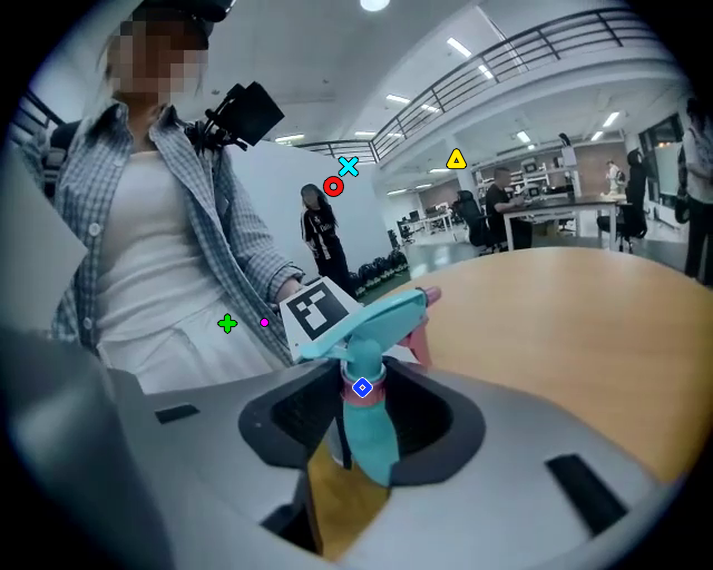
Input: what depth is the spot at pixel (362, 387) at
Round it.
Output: 9 cm
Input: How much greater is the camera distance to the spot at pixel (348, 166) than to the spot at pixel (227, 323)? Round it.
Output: 241 cm
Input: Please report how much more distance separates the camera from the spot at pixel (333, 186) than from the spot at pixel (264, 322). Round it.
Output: 214 cm
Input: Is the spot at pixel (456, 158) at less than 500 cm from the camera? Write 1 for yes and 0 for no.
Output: 1
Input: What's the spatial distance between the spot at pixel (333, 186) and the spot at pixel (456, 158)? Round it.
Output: 262 cm
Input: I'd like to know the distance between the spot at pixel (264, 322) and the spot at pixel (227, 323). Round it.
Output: 6 cm
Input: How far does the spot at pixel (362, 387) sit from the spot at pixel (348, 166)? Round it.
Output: 326 cm
